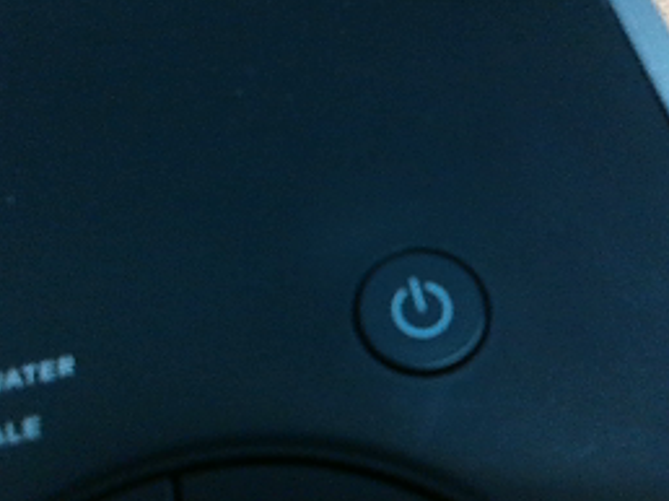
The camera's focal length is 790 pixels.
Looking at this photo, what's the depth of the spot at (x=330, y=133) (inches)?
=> ~3.3 inches
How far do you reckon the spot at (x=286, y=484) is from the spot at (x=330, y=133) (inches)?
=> ~1.4 inches
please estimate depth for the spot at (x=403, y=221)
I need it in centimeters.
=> ~7.8 centimeters
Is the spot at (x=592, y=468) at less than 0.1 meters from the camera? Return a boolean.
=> True
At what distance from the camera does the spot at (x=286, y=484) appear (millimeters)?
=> ~66 millimeters
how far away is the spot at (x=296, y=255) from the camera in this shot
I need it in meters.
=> ~0.076 meters
